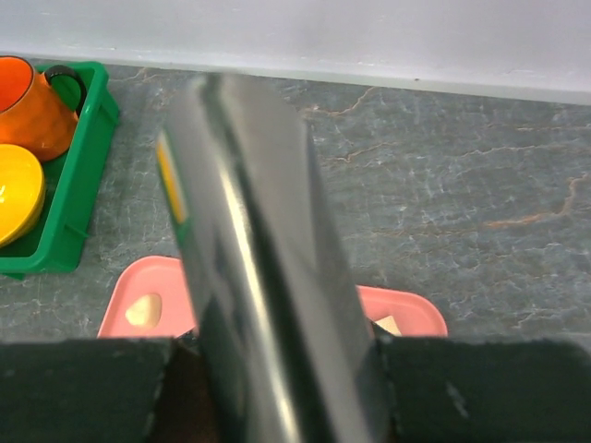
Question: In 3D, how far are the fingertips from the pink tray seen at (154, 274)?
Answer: 25.0 centimeters

